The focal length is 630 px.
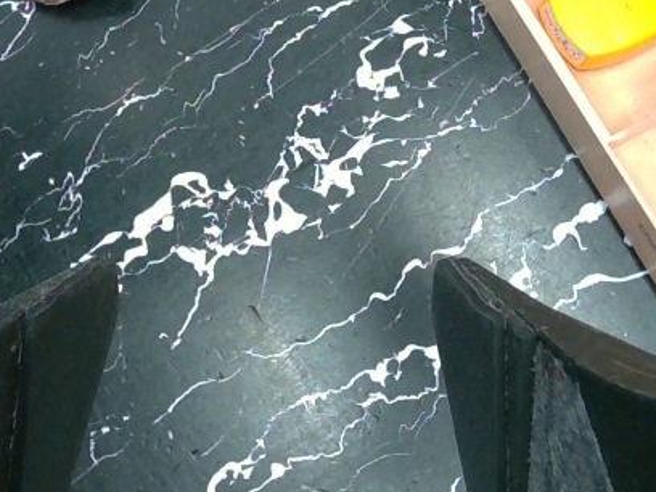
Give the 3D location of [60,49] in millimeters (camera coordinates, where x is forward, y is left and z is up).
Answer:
(345, 151, 111)

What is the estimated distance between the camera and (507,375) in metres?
0.105

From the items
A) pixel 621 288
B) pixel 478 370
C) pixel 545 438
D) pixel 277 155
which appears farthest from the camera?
pixel 277 155

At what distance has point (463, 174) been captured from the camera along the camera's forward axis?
0.305 metres

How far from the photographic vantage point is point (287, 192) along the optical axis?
0.320 m

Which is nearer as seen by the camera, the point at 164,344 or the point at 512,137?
the point at 512,137

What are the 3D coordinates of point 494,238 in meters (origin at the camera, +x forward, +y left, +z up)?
(0.302, -0.078, 0.004)

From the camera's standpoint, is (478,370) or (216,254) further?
(216,254)

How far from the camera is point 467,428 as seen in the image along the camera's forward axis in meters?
0.129

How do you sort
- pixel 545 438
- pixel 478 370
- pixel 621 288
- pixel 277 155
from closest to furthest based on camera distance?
pixel 545 438, pixel 478 370, pixel 621 288, pixel 277 155

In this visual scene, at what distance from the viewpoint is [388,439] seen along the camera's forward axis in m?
0.307

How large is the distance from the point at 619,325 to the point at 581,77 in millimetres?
112

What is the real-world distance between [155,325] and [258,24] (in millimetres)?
166

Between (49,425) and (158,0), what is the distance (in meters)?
0.284

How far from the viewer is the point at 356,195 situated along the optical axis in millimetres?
314

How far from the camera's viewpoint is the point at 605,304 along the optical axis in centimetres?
29.3

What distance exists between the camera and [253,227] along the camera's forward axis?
0.322 meters

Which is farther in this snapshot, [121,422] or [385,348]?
[121,422]

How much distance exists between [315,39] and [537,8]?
110mm

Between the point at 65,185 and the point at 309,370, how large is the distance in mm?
166

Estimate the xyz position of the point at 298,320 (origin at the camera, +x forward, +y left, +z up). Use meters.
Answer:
(0.316, 0.015, -0.036)

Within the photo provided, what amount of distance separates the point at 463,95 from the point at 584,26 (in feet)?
0.226

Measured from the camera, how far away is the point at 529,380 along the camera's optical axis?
9.6 cm
